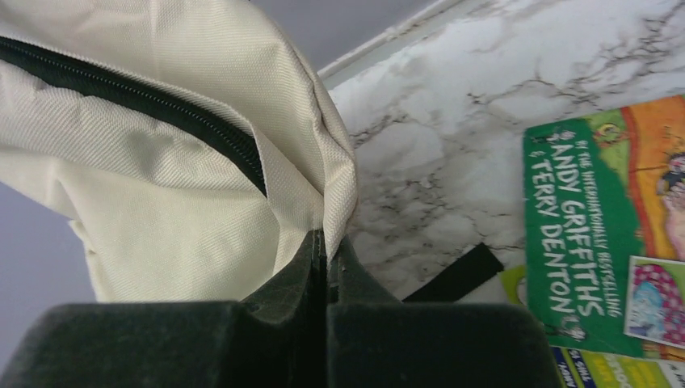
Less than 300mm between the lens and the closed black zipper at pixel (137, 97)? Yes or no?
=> yes
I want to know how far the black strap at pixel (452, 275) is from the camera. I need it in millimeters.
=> 281mm
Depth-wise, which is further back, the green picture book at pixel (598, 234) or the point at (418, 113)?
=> the point at (418, 113)
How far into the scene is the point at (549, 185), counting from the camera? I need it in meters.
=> 0.205m
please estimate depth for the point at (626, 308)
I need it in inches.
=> 6.6in
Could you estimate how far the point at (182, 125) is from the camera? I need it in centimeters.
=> 14.1cm
